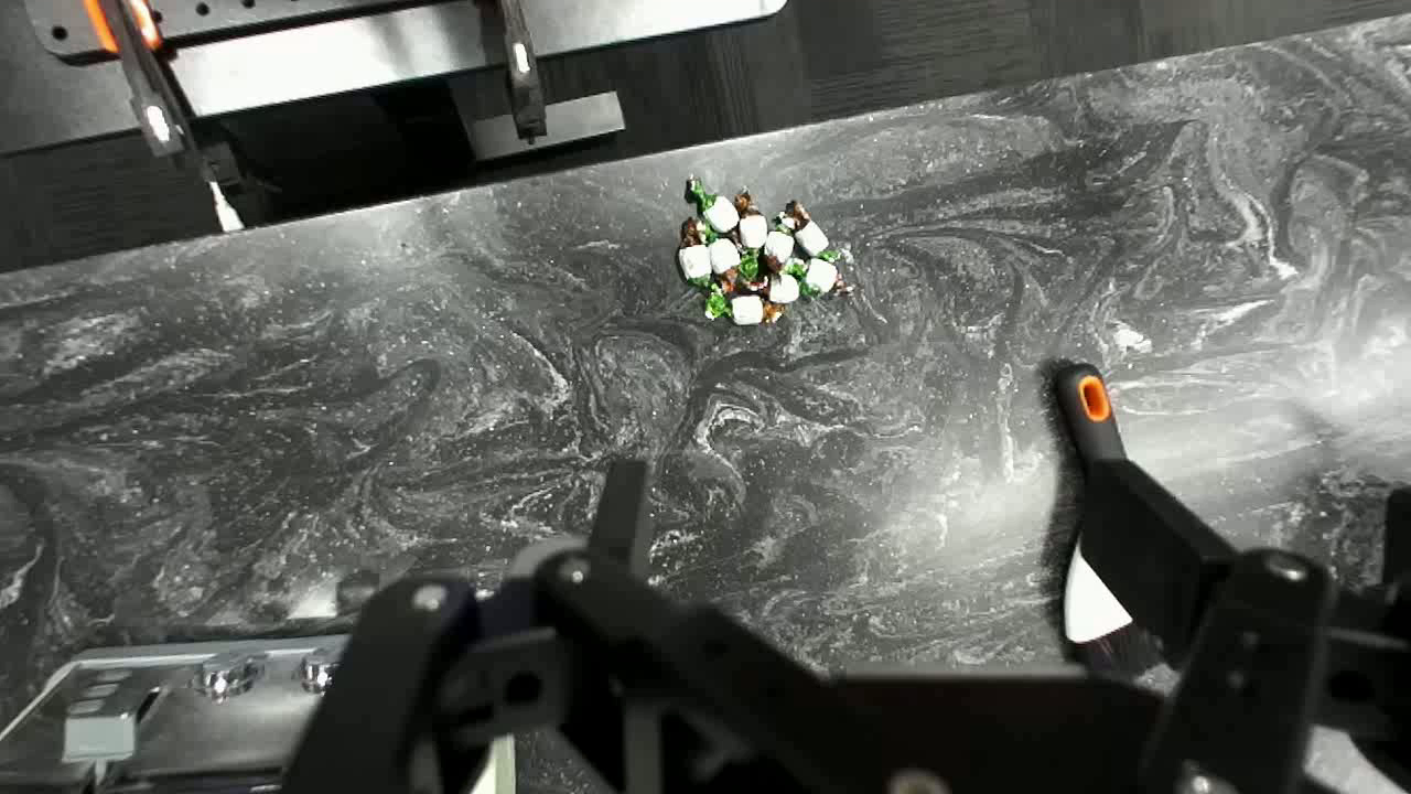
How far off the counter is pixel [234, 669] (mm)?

42

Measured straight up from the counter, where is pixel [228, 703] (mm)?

52

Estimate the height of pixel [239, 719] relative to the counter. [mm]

61

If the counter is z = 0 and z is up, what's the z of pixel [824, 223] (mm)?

0

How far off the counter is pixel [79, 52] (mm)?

23

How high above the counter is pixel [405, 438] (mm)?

0

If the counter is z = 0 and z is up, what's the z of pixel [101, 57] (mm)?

17

